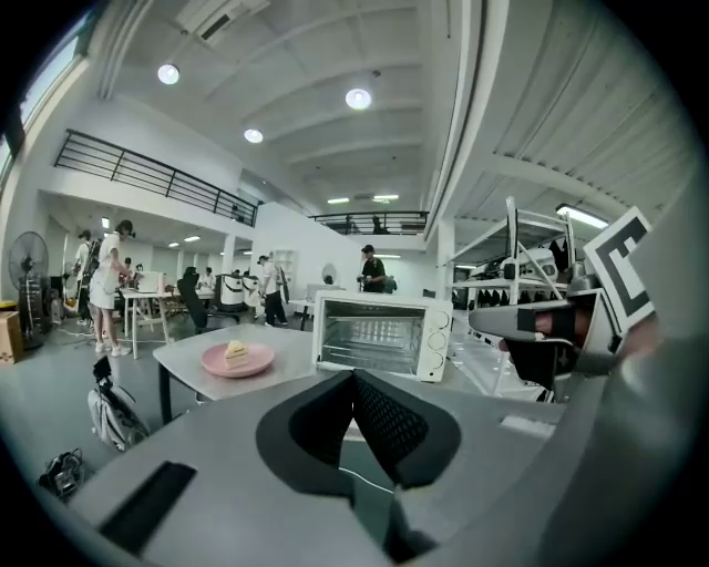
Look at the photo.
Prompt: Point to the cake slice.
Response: (x=238, y=358)

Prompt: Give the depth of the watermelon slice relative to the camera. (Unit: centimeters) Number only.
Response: Not in this picture

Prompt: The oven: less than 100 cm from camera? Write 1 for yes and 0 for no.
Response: 1

